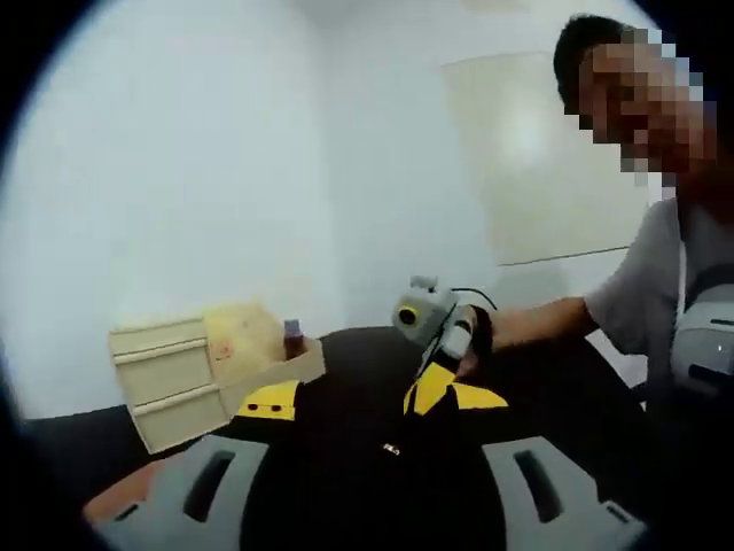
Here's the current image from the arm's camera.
Along the camera's viewing axis, the drawer at (281, 373) is 33.7cm out.
Measured from the camera, the closer of the spot at (426, 215) and the spot at (496, 219) is the spot at (496, 219).
The camera's distance to the spot at (283, 96) comes out to 63.6cm.
The depth of the spot at (239, 138) is 50.3cm.
From the camera's viewpoint, the farther of the spot at (293, 211) and the spot at (207, 129) is the spot at (293, 211).
